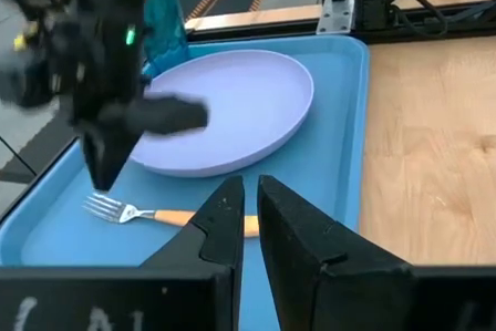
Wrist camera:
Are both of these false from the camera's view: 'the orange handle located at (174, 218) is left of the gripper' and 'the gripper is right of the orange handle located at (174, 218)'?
No.
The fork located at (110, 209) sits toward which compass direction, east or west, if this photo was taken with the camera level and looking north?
West.
